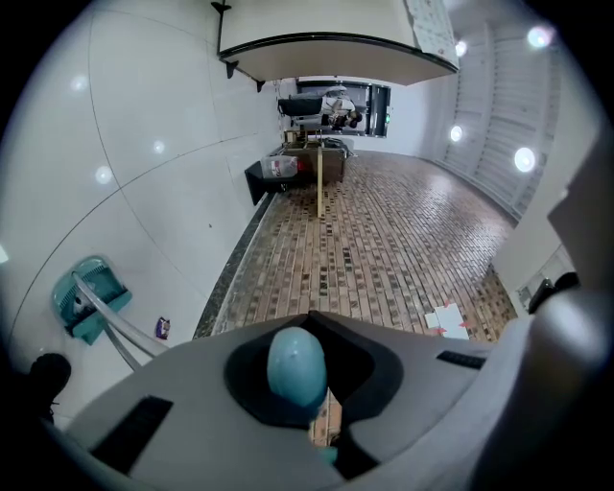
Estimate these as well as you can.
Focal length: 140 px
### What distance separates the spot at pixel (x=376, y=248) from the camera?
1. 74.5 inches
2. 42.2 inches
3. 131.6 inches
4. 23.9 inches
2

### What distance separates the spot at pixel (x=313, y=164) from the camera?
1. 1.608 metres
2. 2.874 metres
1

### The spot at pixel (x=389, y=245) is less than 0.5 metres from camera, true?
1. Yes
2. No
2

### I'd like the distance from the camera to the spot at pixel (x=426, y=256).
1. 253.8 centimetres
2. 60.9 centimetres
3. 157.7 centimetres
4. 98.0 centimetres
4

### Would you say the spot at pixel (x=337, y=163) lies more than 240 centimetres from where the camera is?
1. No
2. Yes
1

